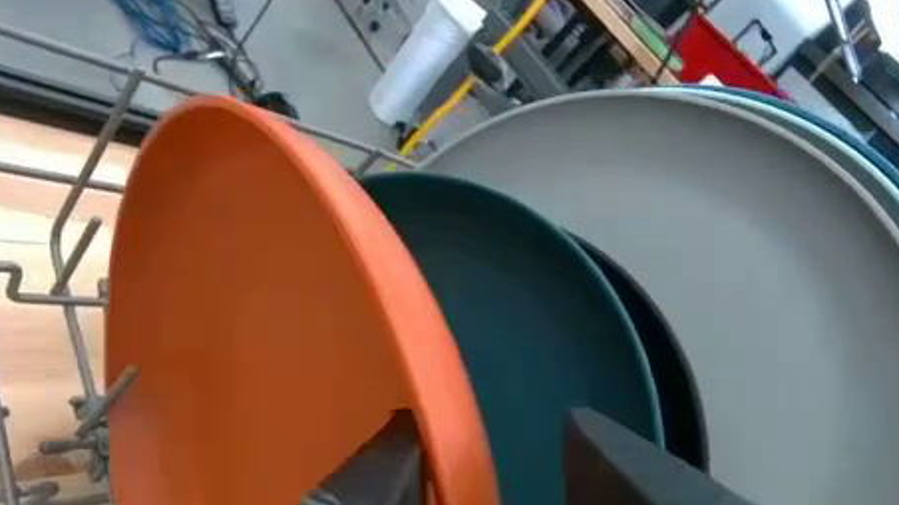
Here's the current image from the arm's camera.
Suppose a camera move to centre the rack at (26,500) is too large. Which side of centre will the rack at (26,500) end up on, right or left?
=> right
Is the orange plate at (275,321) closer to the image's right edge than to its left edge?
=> no
